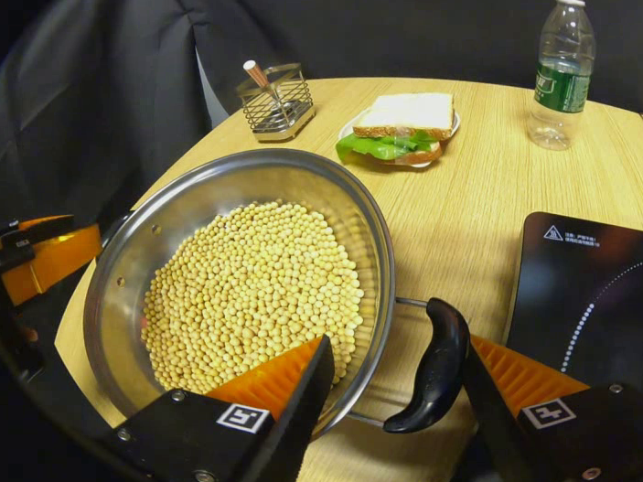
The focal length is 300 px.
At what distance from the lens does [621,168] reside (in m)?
0.195

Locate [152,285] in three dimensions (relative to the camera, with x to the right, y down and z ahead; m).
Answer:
(-0.169, 0.053, 0.250)

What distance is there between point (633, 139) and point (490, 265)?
1.130 ft

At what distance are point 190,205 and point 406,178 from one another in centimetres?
22.3

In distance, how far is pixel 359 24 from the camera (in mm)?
420

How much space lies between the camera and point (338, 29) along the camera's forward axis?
0.452 meters

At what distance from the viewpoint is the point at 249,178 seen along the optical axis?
248mm

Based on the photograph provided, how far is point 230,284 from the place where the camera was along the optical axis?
0.235 metres

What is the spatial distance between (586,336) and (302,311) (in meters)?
0.186

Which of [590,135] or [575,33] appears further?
[590,135]

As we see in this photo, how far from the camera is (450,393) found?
0.100 meters

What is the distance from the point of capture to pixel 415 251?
0.238m

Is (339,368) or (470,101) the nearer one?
(339,368)

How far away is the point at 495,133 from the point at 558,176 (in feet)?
0.373

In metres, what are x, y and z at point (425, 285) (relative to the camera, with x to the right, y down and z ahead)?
(0.079, 0.041, 0.215)

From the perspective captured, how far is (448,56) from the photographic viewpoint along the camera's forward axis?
0.396 meters

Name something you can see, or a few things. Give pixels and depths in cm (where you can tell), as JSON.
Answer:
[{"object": "pot", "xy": [242, 281], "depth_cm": 23.5}, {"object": "induction cooktop", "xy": [636, 317]}, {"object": "bench", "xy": [480, 189], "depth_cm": 25.5}]

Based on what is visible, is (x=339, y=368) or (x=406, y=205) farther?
(x=406, y=205)
